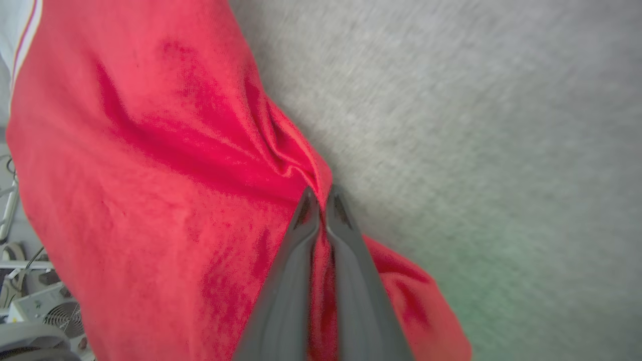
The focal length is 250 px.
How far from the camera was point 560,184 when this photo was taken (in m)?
0.085

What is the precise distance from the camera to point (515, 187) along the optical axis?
8.9 cm

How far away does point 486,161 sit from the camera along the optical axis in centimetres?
9.1

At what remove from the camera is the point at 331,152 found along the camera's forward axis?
4.14 inches

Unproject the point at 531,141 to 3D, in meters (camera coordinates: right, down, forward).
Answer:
(0.077, -0.013, 0.087)

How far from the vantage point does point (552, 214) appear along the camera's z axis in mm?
86

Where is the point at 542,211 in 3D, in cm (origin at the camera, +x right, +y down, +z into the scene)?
(8.2, 1.3, 8.7)

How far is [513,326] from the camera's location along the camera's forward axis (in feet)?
0.303

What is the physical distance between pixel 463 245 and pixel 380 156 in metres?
0.047

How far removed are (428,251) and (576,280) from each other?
0.179 ft

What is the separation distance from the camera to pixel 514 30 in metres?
0.086

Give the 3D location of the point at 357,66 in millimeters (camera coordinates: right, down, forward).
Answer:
(16, -46, 101)

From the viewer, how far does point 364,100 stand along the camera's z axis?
0.330ft

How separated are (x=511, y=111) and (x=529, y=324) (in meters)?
0.083

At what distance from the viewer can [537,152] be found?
0.086 meters

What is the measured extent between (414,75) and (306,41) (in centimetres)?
4.8

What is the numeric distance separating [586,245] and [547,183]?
0.027 meters

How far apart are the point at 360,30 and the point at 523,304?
127mm
